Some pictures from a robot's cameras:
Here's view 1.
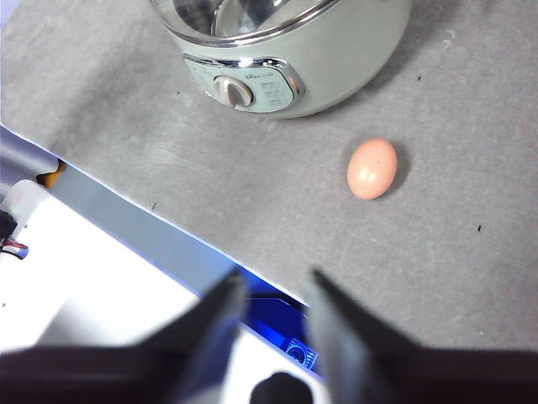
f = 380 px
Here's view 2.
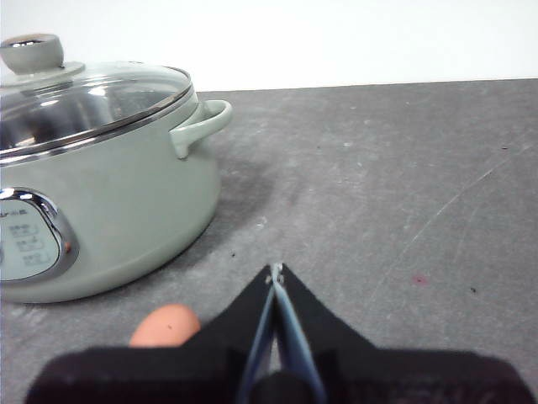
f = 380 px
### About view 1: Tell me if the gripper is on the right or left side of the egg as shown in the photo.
Left

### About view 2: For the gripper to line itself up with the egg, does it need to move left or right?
Left

